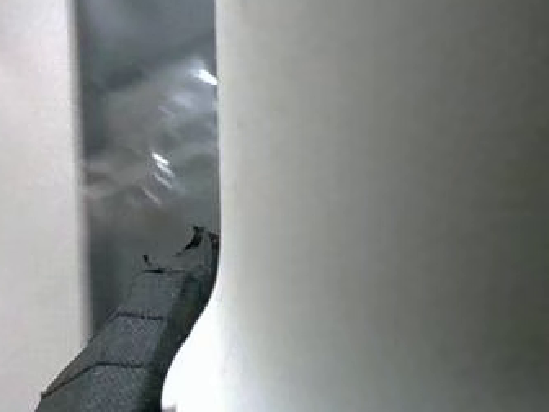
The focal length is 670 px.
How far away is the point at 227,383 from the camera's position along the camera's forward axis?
6.0 centimetres

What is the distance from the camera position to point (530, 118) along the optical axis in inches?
1.90

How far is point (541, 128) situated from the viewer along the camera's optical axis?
1.90 inches

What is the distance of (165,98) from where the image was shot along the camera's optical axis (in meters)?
0.339

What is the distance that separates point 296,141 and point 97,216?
0.247 m

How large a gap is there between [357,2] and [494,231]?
21 millimetres

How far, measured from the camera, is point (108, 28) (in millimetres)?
432

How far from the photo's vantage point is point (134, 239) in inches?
10.59

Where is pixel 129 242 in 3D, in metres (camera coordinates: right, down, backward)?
(-0.056, 0.015, -0.269)

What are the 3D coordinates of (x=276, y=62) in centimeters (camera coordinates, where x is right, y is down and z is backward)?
(0.0, -1.2, -5.6)

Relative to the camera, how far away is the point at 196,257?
3.44 inches

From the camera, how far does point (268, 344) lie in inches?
2.26

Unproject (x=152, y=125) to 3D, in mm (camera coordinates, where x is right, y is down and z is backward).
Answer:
(-58, -39, -325)

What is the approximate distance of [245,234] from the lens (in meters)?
0.060
